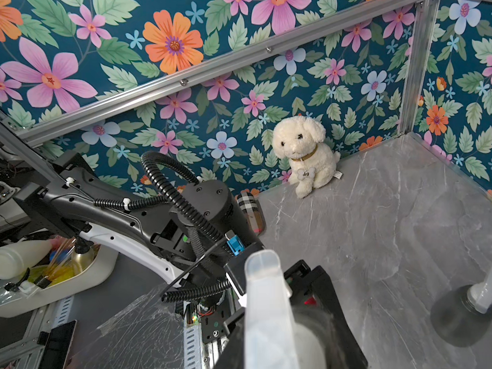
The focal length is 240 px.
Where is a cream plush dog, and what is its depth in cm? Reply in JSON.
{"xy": [299, 137], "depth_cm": 65.2}
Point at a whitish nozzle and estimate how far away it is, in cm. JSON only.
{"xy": [481, 294], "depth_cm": 34.1}
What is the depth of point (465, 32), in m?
0.56
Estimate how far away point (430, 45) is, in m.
0.66
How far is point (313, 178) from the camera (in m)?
0.73
